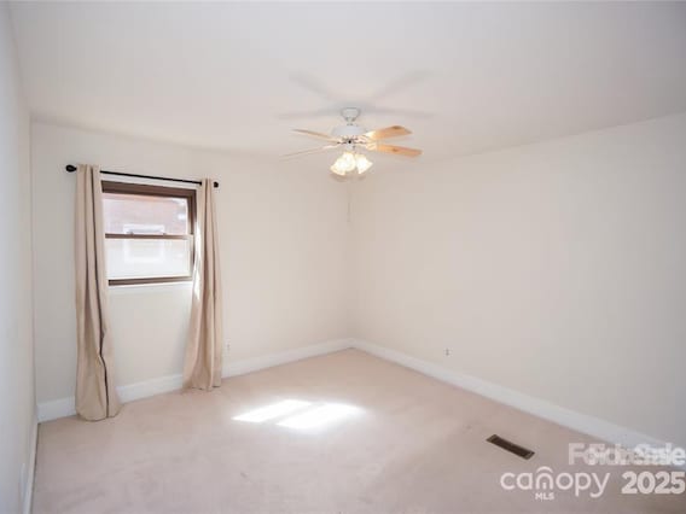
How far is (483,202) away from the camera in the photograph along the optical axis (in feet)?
12.3

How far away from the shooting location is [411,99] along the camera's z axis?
243 cm

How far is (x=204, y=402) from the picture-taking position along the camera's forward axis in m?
3.43

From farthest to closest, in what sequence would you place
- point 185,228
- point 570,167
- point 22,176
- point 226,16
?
point 185,228, point 570,167, point 22,176, point 226,16

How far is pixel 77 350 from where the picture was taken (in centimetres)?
306

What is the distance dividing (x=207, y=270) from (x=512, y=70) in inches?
123

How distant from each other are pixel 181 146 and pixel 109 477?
9.44ft

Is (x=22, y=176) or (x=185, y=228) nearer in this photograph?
(x=22, y=176)

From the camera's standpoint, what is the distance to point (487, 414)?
11.0 ft

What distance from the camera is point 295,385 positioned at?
3.89m

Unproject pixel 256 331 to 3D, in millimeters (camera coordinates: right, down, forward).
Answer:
(-1045, 896, 4305)

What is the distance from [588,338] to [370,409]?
1.97 metres

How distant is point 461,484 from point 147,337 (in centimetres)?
303

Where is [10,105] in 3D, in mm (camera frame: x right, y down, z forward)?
(-1578, -718, 1642)

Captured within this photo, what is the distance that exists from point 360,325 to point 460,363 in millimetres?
1610

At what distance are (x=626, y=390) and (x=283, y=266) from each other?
11.5 ft

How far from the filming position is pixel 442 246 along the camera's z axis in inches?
163

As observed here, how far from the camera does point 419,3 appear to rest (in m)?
1.50

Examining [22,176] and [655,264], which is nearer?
[22,176]

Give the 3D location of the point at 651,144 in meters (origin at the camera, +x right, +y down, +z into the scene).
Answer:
(2.29, -0.84, 2.78)

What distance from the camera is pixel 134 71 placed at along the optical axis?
2.00m

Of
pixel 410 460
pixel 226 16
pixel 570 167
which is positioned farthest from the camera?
pixel 570 167
